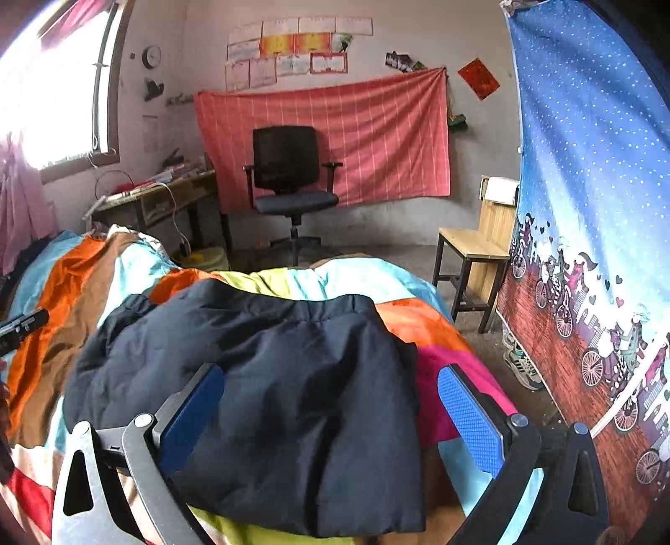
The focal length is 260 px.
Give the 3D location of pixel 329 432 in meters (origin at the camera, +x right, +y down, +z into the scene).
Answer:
(-0.002, 0.130, 0.217)

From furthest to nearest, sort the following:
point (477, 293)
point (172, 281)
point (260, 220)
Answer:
point (260, 220) > point (477, 293) > point (172, 281)

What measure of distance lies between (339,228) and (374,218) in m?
0.287

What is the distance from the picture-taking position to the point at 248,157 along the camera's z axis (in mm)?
1620

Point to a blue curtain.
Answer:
(586, 210)

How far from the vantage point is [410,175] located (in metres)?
1.798

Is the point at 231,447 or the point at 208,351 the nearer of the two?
the point at 231,447

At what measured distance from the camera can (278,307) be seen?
1.115 ft

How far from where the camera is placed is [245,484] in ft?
0.560

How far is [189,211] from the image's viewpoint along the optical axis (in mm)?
1795

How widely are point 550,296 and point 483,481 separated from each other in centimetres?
71.1

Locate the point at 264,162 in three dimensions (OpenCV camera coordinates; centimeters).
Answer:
(-43.7, -84.7, 149.8)

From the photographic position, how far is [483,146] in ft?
5.286

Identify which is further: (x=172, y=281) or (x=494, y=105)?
(x=494, y=105)

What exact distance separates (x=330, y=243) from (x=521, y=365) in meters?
1.626

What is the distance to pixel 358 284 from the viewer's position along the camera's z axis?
60.7 centimetres

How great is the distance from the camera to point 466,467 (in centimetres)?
24.1

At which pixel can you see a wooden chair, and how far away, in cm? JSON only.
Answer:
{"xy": [473, 260], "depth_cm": 91.6}

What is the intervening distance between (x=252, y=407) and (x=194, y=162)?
1.908 m
